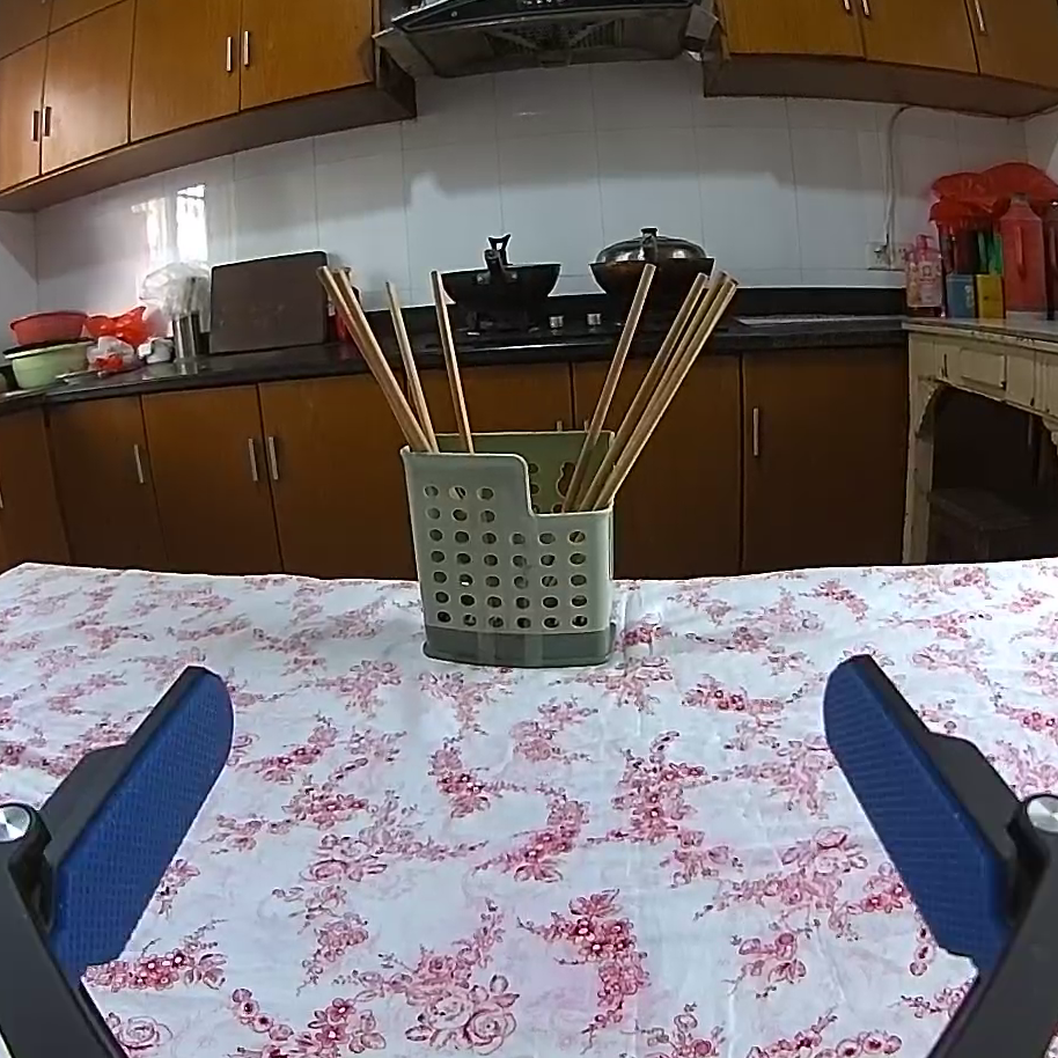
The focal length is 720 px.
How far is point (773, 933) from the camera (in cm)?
21.7
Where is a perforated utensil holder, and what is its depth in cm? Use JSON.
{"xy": [515, 580], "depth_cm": 43.9}
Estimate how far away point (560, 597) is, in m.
0.439
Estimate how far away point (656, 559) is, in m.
1.625
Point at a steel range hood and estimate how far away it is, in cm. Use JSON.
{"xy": [546, 6], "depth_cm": 148.3}
